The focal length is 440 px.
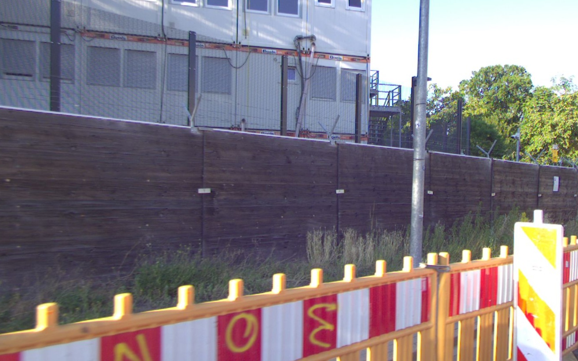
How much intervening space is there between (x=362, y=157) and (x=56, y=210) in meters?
4.85

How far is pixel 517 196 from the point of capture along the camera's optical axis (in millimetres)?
10918

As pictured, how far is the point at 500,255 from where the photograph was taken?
7.93 metres

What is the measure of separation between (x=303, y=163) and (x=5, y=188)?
3931 mm

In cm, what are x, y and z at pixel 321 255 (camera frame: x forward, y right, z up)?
(725, 56, -120)

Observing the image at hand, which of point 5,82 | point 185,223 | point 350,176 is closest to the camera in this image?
point 185,223

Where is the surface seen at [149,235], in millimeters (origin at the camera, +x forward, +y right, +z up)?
(5824, -1775, -688)

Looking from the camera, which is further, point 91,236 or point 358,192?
point 358,192

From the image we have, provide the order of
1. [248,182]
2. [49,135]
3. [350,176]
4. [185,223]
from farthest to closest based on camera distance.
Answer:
[350,176]
[248,182]
[185,223]
[49,135]

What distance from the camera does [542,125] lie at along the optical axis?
92.9ft

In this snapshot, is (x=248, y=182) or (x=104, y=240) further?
(x=248, y=182)

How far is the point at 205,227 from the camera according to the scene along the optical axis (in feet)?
20.4

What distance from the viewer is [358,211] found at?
7.81 metres

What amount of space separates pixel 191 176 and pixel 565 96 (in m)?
29.3

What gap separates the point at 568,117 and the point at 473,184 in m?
21.1

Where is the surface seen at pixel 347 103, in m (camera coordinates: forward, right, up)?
(16.03, 2.17, 2.72)

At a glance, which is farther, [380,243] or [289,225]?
[380,243]

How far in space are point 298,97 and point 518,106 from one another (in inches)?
2775

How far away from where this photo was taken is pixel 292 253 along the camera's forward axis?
7.04 m

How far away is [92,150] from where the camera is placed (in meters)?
5.50

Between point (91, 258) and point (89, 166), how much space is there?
3.45 ft

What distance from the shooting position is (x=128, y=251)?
5627 millimetres

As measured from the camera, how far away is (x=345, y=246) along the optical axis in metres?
7.38
